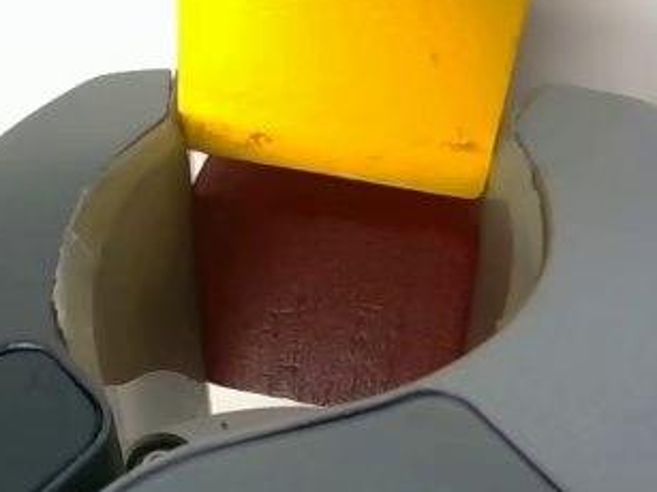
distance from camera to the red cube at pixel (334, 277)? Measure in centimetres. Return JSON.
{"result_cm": 11.7}
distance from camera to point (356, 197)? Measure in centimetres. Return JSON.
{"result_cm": 11.2}
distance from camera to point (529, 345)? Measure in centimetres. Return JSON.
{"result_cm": 7.0}
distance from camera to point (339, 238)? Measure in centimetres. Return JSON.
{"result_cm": 11.4}
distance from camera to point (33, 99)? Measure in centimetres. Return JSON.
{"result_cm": 22.7}
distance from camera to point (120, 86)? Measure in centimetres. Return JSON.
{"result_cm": 10.9}
